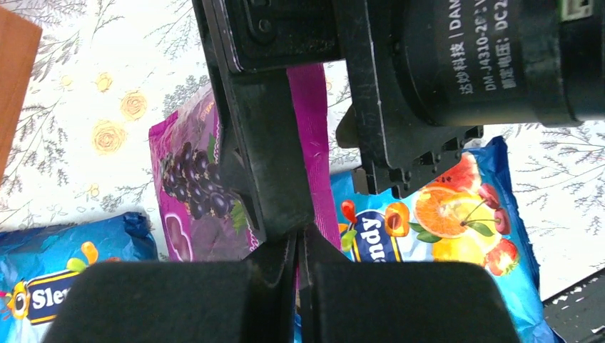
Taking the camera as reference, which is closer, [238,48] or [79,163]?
[238,48]

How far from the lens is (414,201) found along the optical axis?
25.3cm

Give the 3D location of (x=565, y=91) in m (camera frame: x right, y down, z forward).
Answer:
(0.057, -0.018, 0.066)

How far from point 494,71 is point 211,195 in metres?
0.146

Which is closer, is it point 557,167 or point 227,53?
point 227,53

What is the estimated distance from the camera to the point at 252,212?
11.5 centimetres

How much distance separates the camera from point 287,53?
85mm

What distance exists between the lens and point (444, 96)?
0.273ft

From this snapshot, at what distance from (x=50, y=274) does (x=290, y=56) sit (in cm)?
29.3

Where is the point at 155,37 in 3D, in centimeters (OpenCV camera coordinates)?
(-14.3, -13.2, 29.3)

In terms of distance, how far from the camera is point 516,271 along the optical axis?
0.229 m

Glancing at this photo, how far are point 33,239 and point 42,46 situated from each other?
188 millimetres

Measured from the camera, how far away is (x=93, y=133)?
29.6 cm

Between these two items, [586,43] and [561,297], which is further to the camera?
[561,297]

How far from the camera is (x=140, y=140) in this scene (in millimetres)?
292

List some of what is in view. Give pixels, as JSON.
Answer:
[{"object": "magenta-purple candy bag", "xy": [186, 185]}]

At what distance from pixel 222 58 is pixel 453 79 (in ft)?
0.201

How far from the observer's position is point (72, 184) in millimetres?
297
